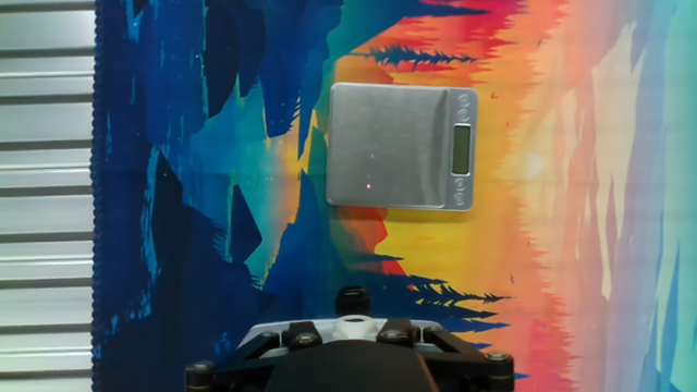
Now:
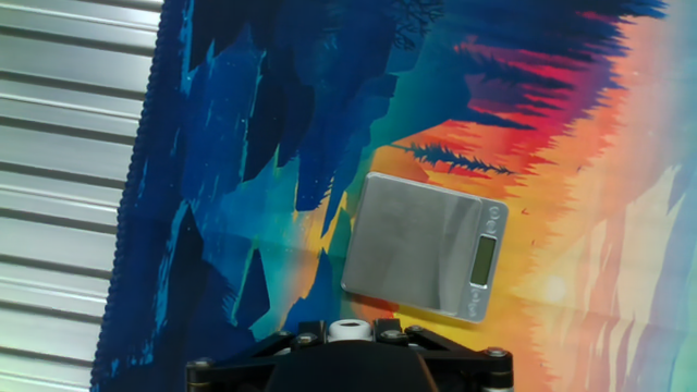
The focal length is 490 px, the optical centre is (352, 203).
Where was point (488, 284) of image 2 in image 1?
[470, 171]
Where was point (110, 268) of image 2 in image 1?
[91, 228]
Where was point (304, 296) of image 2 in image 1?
[292, 221]
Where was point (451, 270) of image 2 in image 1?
[431, 165]
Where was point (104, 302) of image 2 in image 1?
[90, 262]
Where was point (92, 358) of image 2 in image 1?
[89, 320]
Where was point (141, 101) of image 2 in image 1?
[90, 57]
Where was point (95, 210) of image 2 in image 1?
[66, 174]
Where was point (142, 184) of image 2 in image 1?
[108, 138]
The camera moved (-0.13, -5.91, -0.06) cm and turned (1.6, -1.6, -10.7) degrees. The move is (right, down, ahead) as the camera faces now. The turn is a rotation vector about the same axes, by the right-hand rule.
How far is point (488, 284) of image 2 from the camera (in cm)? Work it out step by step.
Match in image 1: (470, 171)
Lens distortion: small
Corrected for the turn = (470, 171) rotated by (-1.6, 1.6, 10.7) degrees = (487, 208)
Parallax in y = 208 − 284 = -76 px
Pixels from centre = 208 − 203 = 5 px
Depth = (focal length × move down − pixels from centre × move ahead) ÷ parallax = (490 × (-5.91) − 5 × (-0.06)) ÷ (-76) = (-2895.9 − (-0.3)) ÷ (-76) = -2895.6 ÷ (-76) = 38.1 cm
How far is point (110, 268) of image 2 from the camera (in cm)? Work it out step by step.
Match in image 1: (91, 228)
Lens distortion: small
Corrected for the turn = (91, 228) rotated by (-1.6, 1.6, 10.7) degrees = (107, 194)
Parallax in y = 194 − 268 = -74 px
Pixels from centre = 194 − 203 = -9 px
Depth = (focal length × move down − pixels from centre × move ahead) ÷ parallax = (490 × (-5.91) − (-9) × (-0.06)) ÷ (-74) = (-2895.9 − 0.54) ÷ (-74) = -2896.44 ÷ (-74) = 39.1 cm
